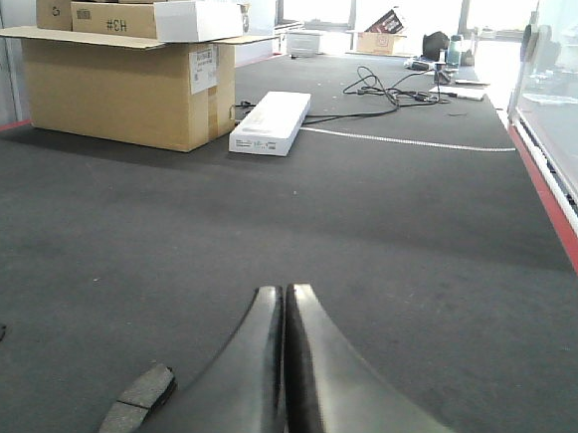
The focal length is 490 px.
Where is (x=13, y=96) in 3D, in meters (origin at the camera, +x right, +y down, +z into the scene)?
(-0.754, -0.330, 1.332)

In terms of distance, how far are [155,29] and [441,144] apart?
0.78 metres

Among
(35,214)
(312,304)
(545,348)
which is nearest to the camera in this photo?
(312,304)

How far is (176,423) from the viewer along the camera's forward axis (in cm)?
7.0

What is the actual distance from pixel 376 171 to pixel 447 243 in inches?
13.46

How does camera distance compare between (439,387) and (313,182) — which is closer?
(439,387)

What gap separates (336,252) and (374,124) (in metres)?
0.85

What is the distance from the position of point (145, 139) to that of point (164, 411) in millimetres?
1151

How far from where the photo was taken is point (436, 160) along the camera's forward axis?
3.840 ft

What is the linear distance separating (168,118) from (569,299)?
0.86 meters

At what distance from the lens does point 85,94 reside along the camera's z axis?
1166 millimetres

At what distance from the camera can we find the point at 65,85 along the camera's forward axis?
3.854ft

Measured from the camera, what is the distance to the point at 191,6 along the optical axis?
0.93 metres

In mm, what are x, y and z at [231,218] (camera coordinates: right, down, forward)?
(-97, 3, 820)

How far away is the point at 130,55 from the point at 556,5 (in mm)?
1161

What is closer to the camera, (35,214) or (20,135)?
(35,214)

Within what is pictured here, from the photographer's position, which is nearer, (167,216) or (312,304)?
(312,304)

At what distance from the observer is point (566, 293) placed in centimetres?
65.9

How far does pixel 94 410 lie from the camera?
17.42 inches

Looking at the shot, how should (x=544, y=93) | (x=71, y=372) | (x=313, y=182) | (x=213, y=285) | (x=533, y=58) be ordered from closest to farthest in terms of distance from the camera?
(x=71, y=372) → (x=213, y=285) → (x=313, y=182) → (x=544, y=93) → (x=533, y=58)

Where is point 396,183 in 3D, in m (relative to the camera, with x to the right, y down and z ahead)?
(0.222, -0.068, 1.017)

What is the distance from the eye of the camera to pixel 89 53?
1117mm

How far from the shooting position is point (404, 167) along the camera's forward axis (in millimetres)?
1114
